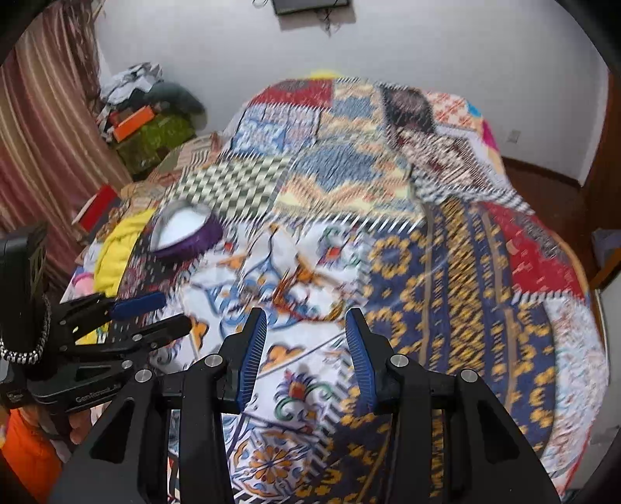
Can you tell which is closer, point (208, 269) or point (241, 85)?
point (208, 269)

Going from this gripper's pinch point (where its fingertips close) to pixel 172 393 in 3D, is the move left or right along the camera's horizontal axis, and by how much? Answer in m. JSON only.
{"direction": "left", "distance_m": 0.045}

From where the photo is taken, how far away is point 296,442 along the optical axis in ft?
0.46

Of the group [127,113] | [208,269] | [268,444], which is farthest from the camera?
[127,113]

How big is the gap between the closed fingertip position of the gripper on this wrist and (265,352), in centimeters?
8.6

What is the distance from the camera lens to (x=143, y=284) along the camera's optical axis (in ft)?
0.89

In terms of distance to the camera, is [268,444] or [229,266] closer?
[268,444]

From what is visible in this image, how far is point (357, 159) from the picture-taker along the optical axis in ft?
1.07

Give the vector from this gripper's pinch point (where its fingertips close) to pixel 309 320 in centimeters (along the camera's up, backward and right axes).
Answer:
(-2.1, -8.1, 0.5)

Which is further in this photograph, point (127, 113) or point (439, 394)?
point (127, 113)

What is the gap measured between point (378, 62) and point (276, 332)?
1414mm

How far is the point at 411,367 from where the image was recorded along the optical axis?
72 mm

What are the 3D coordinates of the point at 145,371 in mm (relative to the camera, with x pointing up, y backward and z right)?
(-41, -65, -57)

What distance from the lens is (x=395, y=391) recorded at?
6.6 centimetres

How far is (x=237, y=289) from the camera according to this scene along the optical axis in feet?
0.79

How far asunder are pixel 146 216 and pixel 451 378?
585 millimetres

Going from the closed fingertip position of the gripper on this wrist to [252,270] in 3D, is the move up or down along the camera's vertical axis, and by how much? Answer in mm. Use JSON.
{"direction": "up", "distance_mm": 21}

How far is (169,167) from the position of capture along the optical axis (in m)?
0.93

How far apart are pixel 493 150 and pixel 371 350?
0.70 metres

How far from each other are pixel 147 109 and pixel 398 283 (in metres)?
1.59

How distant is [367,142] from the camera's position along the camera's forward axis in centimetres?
36.3

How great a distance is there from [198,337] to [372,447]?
0.594ft

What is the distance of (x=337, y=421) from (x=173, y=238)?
0.912ft

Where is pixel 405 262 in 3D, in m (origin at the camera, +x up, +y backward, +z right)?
(-0.005, -0.212, 0.097)

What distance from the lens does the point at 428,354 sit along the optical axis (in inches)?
5.87

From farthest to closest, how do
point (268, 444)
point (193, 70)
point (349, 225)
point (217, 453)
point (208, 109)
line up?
point (208, 109) → point (193, 70) → point (349, 225) → point (268, 444) → point (217, 453)

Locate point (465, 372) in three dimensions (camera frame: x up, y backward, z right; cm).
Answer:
(-4.2, -6.4, 5.8)
